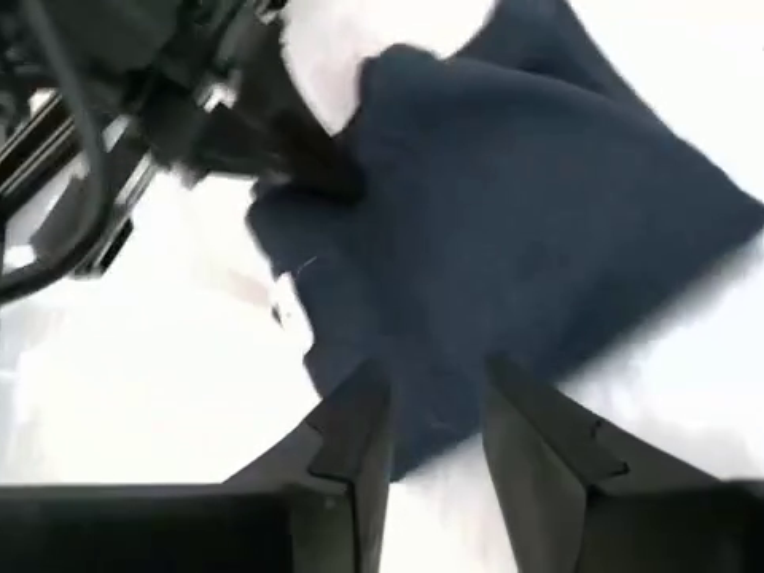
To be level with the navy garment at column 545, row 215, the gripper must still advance ten centimetres.
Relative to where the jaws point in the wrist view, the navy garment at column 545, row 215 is one centimetre up.
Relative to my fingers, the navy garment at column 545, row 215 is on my right.
